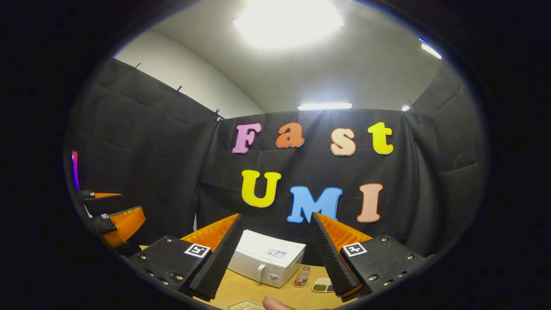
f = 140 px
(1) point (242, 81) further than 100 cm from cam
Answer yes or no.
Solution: Yes.
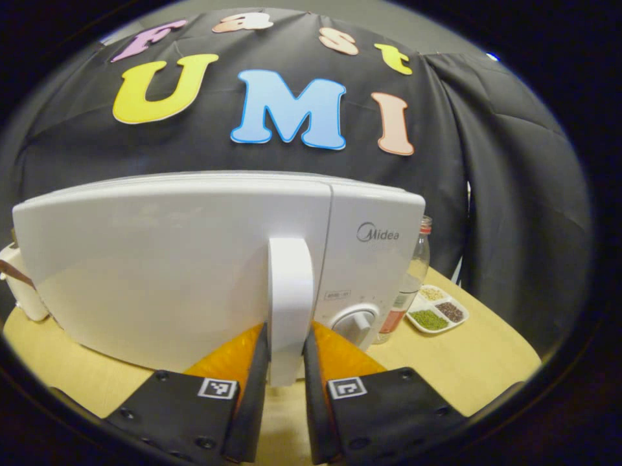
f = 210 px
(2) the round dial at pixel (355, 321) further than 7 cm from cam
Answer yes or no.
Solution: Yes.
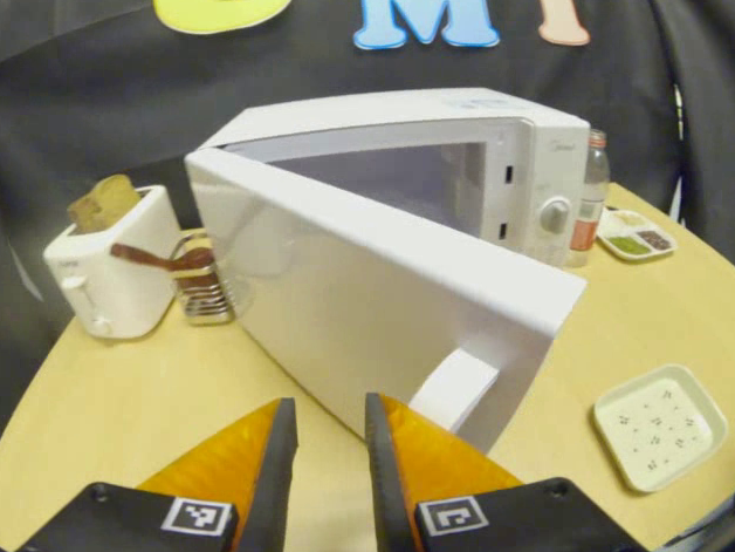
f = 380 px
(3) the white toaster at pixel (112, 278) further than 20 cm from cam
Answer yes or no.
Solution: Yes.
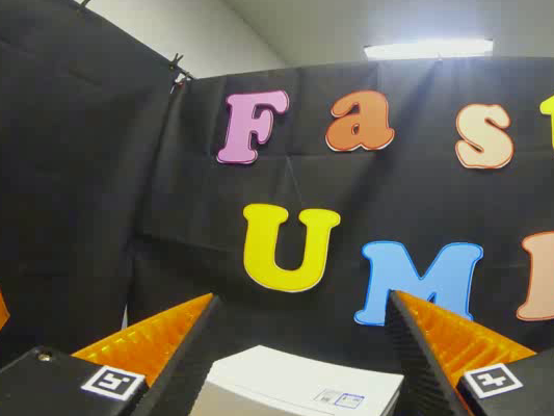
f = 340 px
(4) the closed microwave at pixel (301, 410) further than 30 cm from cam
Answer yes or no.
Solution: Yes.
